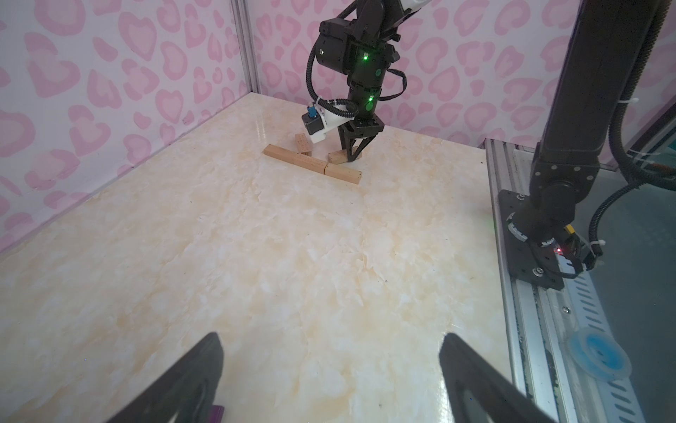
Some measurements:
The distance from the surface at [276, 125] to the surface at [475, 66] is fifty-one centimetres.
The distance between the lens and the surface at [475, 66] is fifty-six centimetres.
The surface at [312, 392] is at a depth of twenty-six centimetres.
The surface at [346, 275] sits thirty-six centimetres from the camera.
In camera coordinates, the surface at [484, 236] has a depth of forty-two centimetres.
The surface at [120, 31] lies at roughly forty-four centimetres from the camera.
